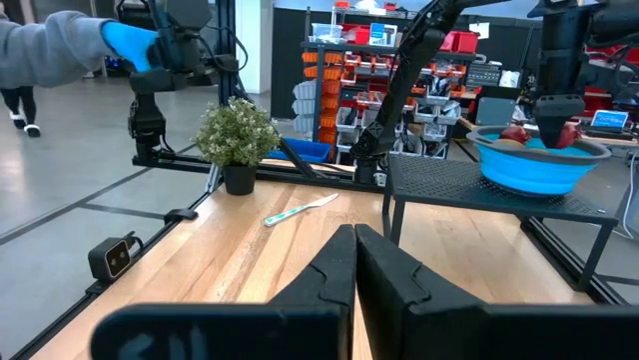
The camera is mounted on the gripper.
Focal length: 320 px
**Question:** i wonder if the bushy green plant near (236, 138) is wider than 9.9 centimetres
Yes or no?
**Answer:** yes

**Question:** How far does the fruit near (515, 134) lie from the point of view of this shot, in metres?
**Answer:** 0.58 metres

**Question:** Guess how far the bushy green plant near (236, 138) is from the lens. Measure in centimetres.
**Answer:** 67 centimetres

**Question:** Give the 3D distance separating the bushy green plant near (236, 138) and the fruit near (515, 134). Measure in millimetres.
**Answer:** 539 millimetres

